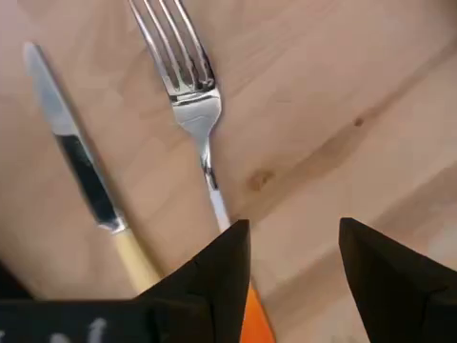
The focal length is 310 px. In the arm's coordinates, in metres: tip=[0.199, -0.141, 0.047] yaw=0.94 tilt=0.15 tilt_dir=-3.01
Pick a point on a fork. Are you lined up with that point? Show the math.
Fork: pixel (194, 95)
Going straight down, the gripper lands at: (294, 181)
Gap right in the image ~ -0.054 m
Gap up in the image ~ 0.047 m
Image right, in the arm's axes = (cos(yaw), sin(yaw)) = (cos(0.94), sin(0.94)) = (0.590, 0.808)
Image up, in the arm's axes = (-sin(yaw), cos(yaw)) = (-0.808, 0.590)
Move = gap right * image right + gap up * image up = -0.054 * (0.590, 0.808) + 0.047 * (-0.808, 0.590) = (-0.070, -0.016) m
Goal = tip + move = (0.199, -0.141) + (-0.070, -0.016) = (0.129, -0.157) m
Length of the move = sqrt((-0.070)**2 + (-0.016)**2) = 0.072 m
Lined up (within 0.02 m)? 0.072 >= 0.02, so no
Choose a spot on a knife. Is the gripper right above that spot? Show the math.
Knife: pixel (77, 164)
Going straight down, the gripper lands at: (294, 181)
Gap right in the image ~ -0.127 m
Gap up in the image ~ 0.009 m
Image right, in the arm's axes = (cos(yaw), sin(yaw)) = (cos(0.94), sin(0.94)) = (0.590, 0.808)
Image up, in the arm's axes = (-sin(yaw), cos(yaw)) = (-0.808, 0.590)
Move = gap right * image right + gap up * image up = -0.127 * (0.590, 0.808) + 0.009 * (-0.808, 0.590) = (-0.082, -0.097) m
Goal = tip + move = (0.199, -0.141) + (-0.082, -0.097) = (0.117, -0.238) m
Length of the move = sqrt((-0.082)**2 + (-0.097)**2) = 0.127 m
Lined up (within 0.02 m)? 0.127 >= 0.02, so no
